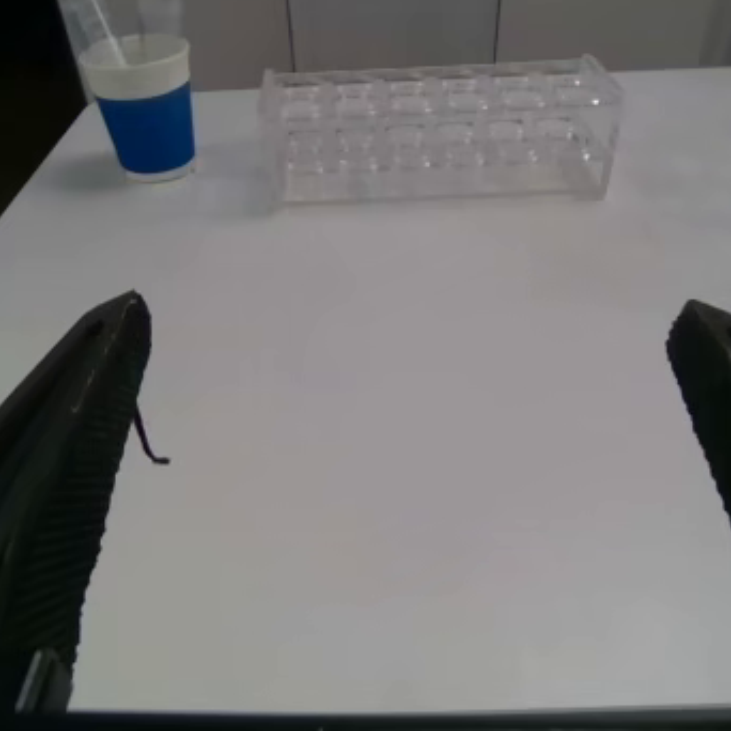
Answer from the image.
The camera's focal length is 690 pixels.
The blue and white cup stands 9.0 cm high.
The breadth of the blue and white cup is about 6.4 cm.
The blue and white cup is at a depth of 48.3 cm.
